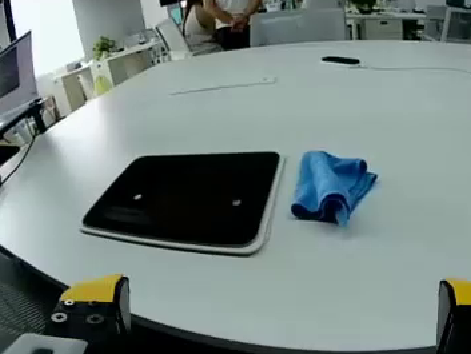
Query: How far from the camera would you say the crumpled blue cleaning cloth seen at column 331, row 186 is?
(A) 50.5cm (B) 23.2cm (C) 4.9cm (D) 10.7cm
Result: B
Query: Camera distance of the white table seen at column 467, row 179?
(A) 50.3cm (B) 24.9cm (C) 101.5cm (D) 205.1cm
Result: B
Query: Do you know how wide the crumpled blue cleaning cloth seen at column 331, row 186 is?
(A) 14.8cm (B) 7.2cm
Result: B
